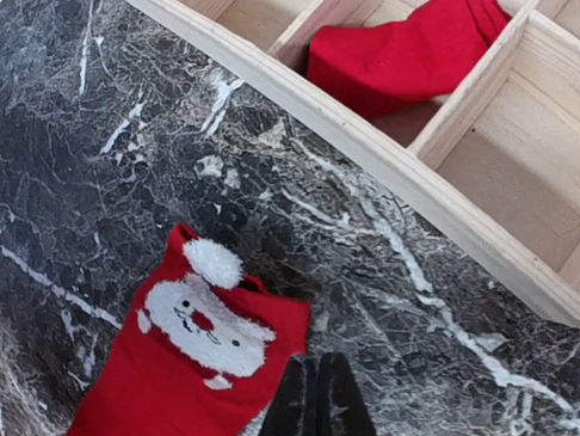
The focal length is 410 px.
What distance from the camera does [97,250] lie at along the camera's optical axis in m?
0.219

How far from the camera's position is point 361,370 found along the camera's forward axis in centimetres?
16.7

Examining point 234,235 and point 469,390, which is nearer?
point 469,390

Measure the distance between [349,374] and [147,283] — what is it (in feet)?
0.498

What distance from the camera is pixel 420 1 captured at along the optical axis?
16.3 cm

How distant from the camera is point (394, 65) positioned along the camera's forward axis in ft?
0.485

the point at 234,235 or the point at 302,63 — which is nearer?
the point at 302,63

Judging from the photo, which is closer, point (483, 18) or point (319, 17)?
point (483, 18)

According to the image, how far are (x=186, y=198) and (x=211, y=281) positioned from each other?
0.188ft

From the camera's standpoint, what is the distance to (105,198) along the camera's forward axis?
0.223m

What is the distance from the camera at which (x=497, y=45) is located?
0.388 ft

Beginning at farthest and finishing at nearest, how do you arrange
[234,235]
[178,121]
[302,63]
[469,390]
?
[178,121]
[234,235]
[302,63]
[469,390]

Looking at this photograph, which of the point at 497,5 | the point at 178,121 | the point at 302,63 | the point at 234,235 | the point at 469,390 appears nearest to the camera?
the point at 497,5

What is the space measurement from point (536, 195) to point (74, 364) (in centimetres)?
26.4

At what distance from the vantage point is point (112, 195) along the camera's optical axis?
0.726 ft

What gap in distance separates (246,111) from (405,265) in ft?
0.357

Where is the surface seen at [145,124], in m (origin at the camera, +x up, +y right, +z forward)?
(0.054, -0.084, 0.222)

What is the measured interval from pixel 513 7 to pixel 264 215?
0.543ft

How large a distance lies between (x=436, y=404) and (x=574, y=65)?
148 millimetres

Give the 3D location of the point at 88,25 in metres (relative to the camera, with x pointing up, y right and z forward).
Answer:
(0.143, -0.151, 0.258)

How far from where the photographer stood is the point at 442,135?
0.132 m

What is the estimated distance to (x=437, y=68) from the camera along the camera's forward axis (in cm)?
14.3

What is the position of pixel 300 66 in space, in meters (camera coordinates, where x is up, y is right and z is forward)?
(0.067, 0.004, 0.173)
